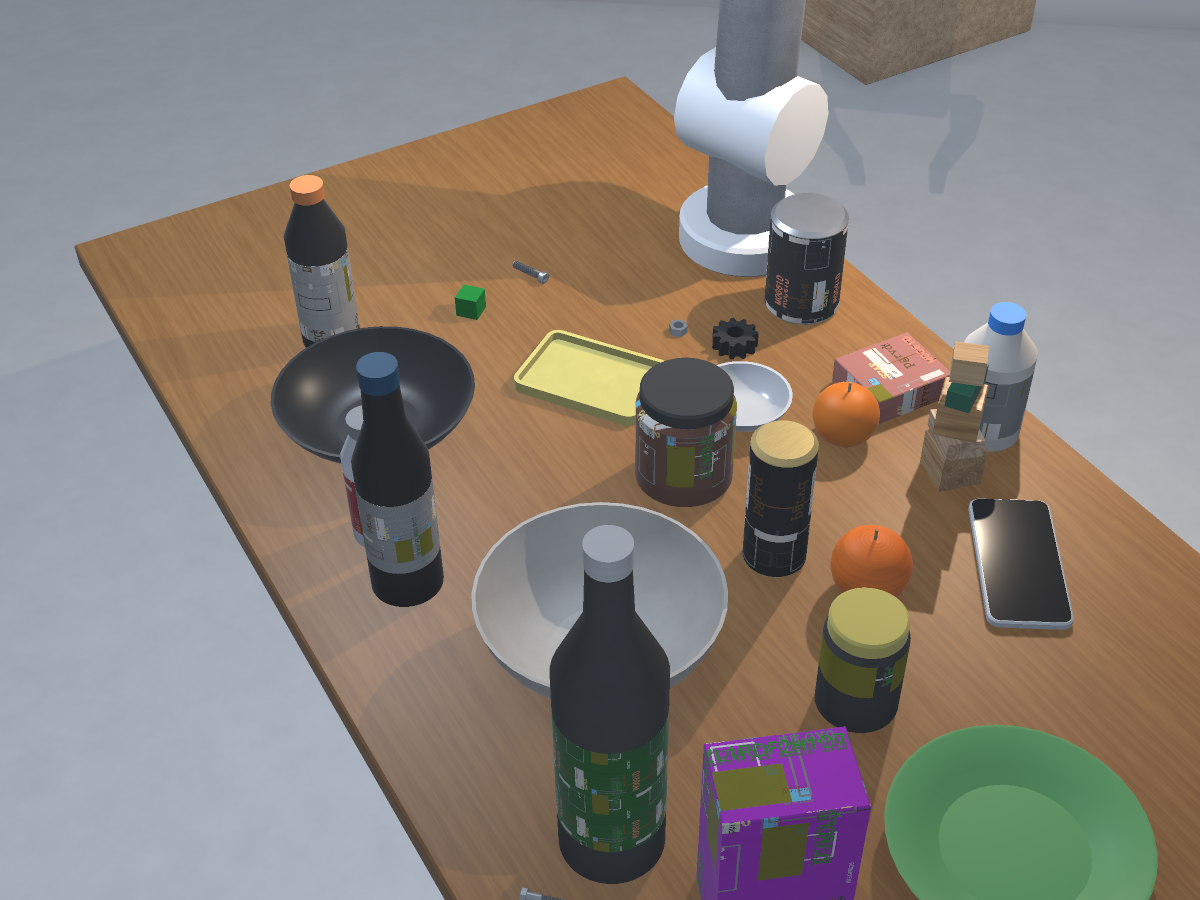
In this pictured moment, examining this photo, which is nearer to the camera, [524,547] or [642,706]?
[642,706]

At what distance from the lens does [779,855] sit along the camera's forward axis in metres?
0.959

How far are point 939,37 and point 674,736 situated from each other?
2408mm

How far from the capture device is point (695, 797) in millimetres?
1125

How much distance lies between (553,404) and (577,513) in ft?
0.702

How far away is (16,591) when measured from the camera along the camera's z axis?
7.202 ft

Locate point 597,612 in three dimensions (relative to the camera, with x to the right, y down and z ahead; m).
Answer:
(-0.001, 0.096, 0.917)

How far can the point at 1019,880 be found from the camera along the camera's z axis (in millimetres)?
1067

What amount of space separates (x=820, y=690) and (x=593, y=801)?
23.1cm

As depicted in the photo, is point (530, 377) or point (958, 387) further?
point (530, 377)

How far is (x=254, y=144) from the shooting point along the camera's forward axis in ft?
10.035

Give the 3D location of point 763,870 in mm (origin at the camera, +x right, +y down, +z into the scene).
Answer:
(102, 263, 968)

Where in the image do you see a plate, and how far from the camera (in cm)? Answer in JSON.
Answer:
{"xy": [1016, 821], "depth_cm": 110.2}

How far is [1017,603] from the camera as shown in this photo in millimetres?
1247

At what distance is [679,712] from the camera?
1.181 m

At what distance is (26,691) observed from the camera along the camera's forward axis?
2063 millimetres

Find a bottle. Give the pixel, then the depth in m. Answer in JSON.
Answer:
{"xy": [1005, 373], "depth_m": 1.328}

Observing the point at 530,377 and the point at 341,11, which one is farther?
the point at 341,11

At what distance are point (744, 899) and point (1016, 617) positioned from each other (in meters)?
0.377
